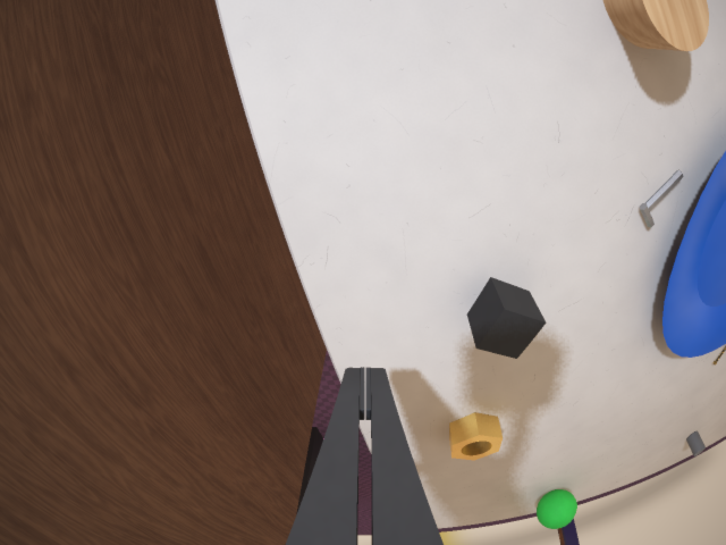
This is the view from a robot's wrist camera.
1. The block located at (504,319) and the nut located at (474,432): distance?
117 mm
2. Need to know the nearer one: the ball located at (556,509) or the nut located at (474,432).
the nut
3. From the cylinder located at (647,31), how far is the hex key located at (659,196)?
86 mm
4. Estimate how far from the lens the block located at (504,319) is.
144 mm
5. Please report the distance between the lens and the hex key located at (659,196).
124 mm
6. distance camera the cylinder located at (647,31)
73 mm
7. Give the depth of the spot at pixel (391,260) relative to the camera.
161 mm
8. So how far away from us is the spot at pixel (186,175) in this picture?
374 mm
